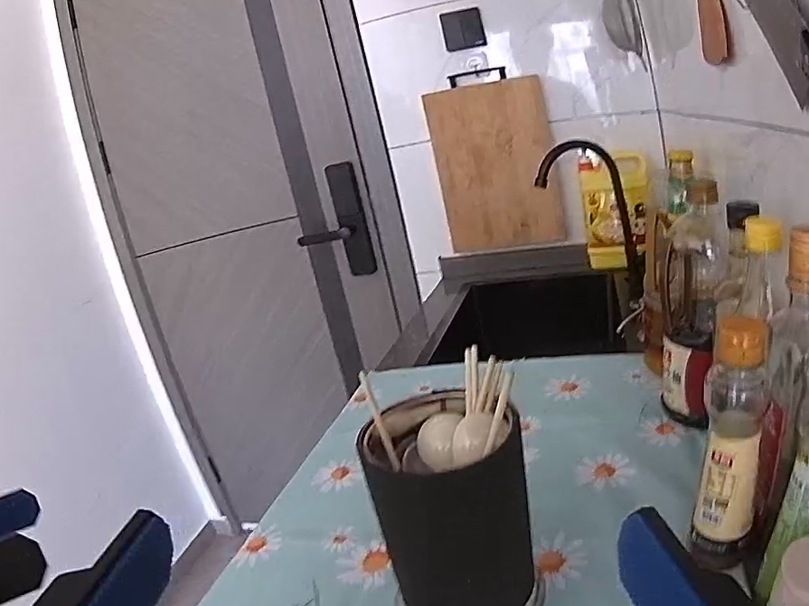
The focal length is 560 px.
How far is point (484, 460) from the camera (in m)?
0.314
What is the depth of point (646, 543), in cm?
9.6
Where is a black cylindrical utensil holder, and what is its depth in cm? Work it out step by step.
Location: (460, 536)
Opposite edges: (378, 522), (528, 506)
Size in the image = sqrt((528 - 378)^2 + (522 - 506)^2) = 151 px
True size ≈ 9.7 cm
Distance from the camera = focal length * true size / size in the image = 560 * 9.7 / 151 = 36.0 cm
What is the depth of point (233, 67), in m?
1.201
